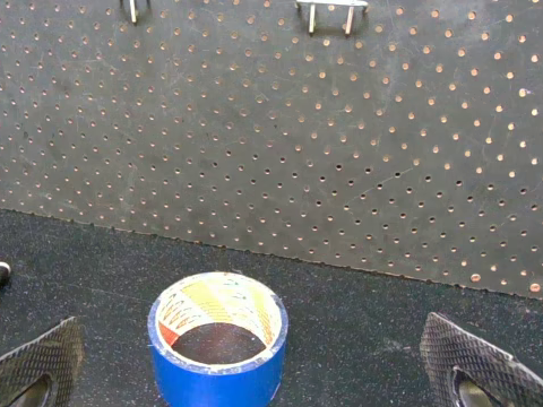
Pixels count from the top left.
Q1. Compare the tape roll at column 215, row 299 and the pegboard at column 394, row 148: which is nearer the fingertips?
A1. the tape roll

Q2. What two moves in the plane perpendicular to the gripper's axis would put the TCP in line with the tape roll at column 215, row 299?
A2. 31 mm to the left and 123 mm down

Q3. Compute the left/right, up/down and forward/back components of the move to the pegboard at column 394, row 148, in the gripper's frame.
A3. 117 mm to the right, 32 mm down and 231 mm forward

